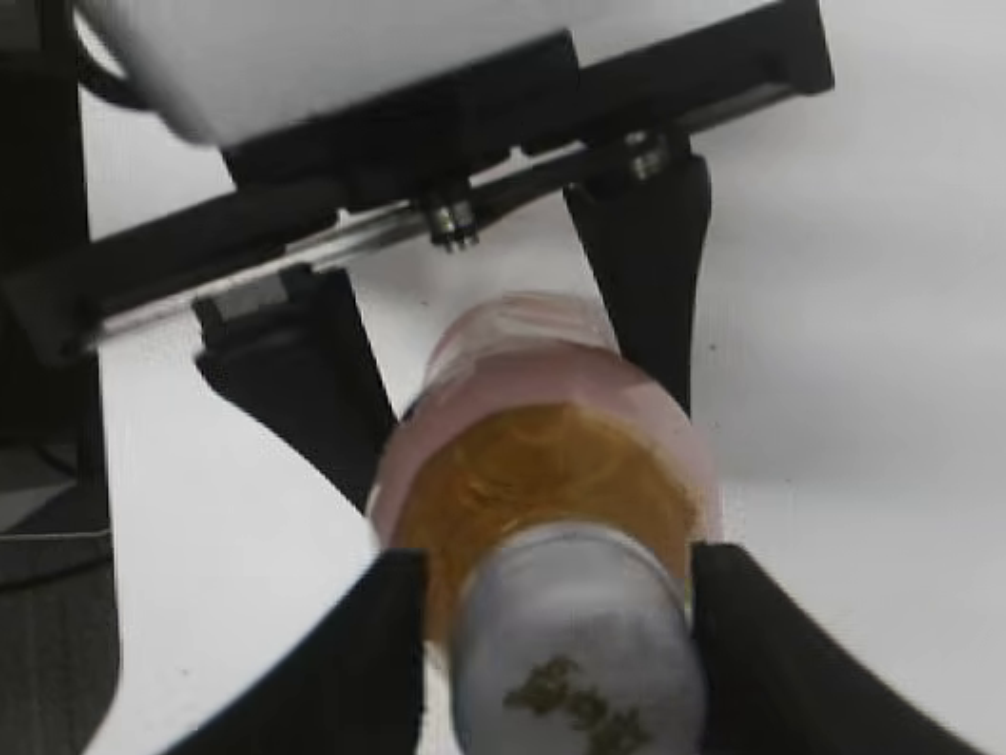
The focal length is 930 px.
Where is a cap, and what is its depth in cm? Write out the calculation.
Position in the image: (573, 657)
Endpoints: (451, 674), (700, 674)
Apparent size = 700 - 451 = 249 px
True size ~ 2.6 cm
Distance = focal length * true size / apparent size = 930 * 2.6 / 249 = 9.7 cm
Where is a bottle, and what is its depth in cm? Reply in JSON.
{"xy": [548, 476], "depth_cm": 13.0}
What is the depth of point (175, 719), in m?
0.324
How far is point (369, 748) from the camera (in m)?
0.095
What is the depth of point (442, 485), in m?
0.133
